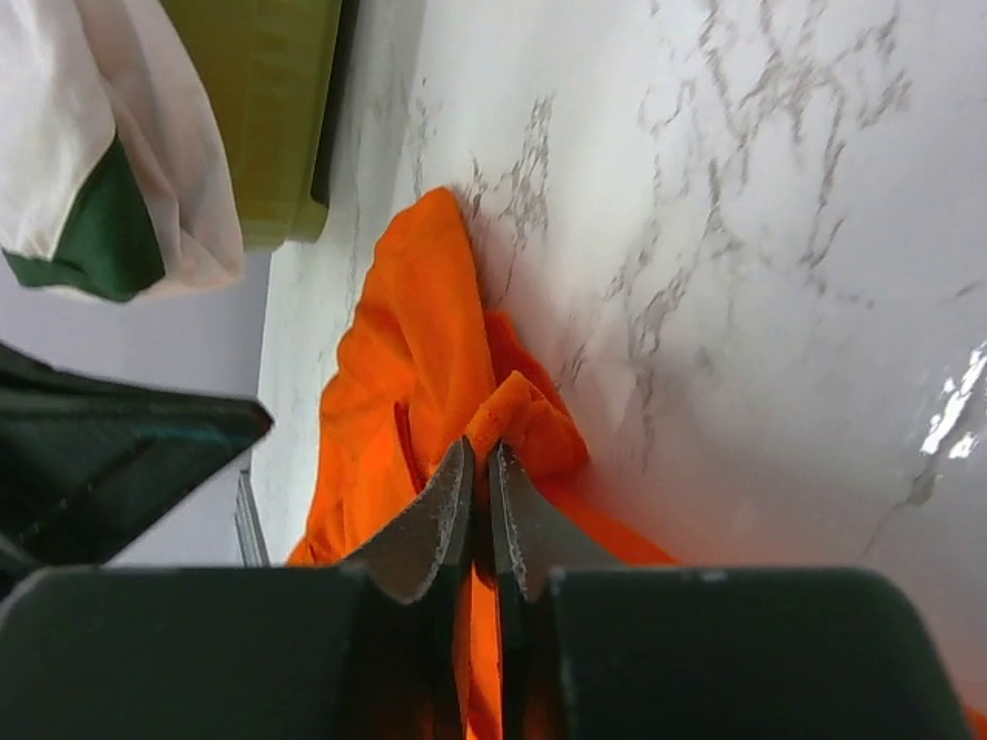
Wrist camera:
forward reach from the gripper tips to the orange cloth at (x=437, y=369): 0.074 m
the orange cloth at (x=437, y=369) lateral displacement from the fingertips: 0.019 m left
